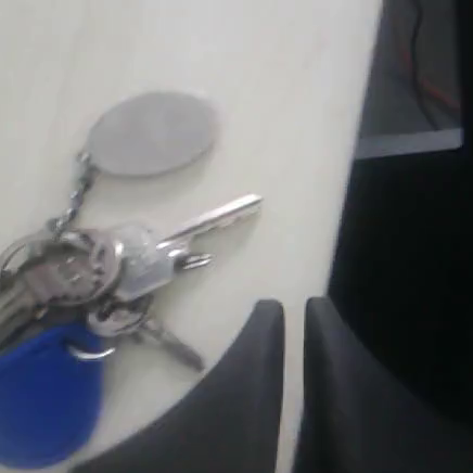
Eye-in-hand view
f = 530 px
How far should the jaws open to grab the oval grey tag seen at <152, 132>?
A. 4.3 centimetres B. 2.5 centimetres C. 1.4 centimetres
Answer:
B.
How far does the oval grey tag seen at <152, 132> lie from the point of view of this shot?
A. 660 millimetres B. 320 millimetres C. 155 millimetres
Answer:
C.
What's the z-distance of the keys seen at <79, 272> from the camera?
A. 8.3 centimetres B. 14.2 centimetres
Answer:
B.
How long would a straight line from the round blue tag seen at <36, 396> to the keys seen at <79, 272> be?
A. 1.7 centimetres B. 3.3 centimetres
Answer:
B.
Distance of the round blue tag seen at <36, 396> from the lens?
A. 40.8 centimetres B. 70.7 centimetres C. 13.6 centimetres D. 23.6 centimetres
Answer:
C.
